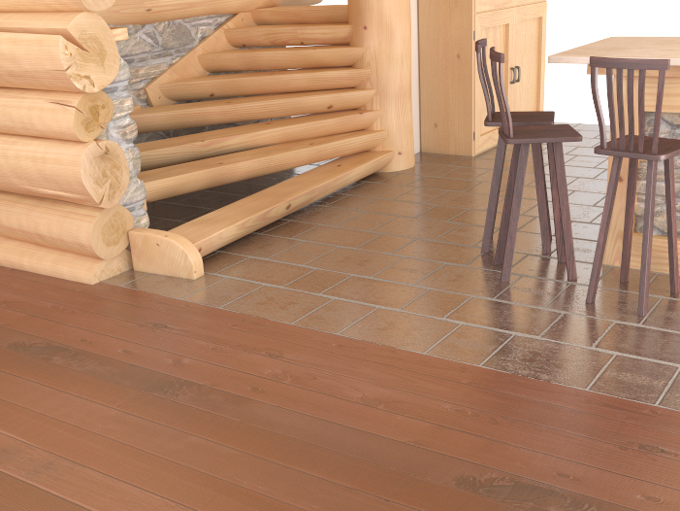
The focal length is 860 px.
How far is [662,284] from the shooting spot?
4.94m

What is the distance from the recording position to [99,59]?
17.0 feet

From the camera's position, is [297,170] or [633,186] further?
[297,170]

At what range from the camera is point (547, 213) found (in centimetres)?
574

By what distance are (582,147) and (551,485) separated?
596 cm

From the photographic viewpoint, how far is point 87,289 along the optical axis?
5373mm

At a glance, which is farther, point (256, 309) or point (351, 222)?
point (351, 222)

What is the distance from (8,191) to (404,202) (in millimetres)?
2959

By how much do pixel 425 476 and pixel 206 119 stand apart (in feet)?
15.4

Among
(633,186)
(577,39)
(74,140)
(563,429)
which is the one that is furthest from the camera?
(577,39)

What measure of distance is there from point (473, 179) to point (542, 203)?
209cm

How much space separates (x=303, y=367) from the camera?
4149mm

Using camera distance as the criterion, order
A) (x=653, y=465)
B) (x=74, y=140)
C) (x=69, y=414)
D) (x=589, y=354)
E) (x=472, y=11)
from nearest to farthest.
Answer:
1. (x=653, y=465)
2. (x=69, y=414)
3. (x=589, y=354)
4. (x=74, y=140)
5. (x=472, y=11)

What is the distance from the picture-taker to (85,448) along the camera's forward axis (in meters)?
3.54

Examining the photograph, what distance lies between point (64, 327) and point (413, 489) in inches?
98.2

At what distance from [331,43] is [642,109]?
4.16 meters

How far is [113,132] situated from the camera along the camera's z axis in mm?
5497

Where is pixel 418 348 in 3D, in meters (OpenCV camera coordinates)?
(0.39, 0.46, 4.29)

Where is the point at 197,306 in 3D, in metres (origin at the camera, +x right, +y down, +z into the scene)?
(-0.83, 0.30, 4.99)

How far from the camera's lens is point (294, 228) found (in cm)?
638

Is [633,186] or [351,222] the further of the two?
[351,222]

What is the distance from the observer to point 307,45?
7962 mm

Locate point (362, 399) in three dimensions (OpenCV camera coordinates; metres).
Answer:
(0.10, 0.64, 3.81)
